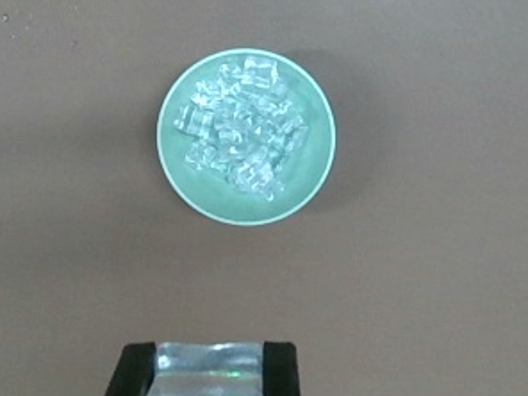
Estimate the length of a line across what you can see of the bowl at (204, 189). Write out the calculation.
Physical size ≈ 13.5 cm
Opposite edges: (157, 137), (334, 137)
Size in pixels = 334 - 157 = 177 px
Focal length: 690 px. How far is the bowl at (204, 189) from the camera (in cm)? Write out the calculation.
Distance = focal length · physical size / size in pixels = 690 · 13.5 / 177 = 52.6 cm
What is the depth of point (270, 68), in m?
0.529
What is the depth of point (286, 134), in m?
0.544
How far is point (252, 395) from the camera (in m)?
0.136
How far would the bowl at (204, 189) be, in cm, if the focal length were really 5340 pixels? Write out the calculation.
Distance = focal length · physical size / size in pixels = 5340 · 13.5 / 177 = 407.3 cm
